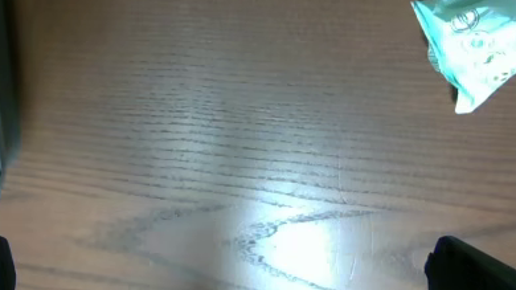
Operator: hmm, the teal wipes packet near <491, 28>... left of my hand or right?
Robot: right
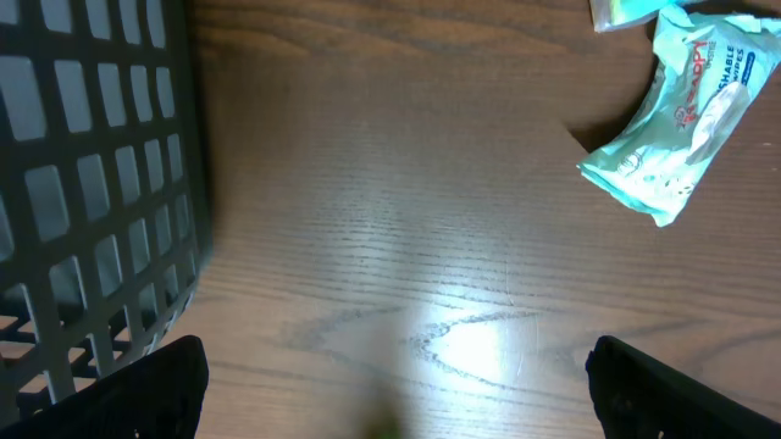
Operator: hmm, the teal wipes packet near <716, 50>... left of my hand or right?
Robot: right
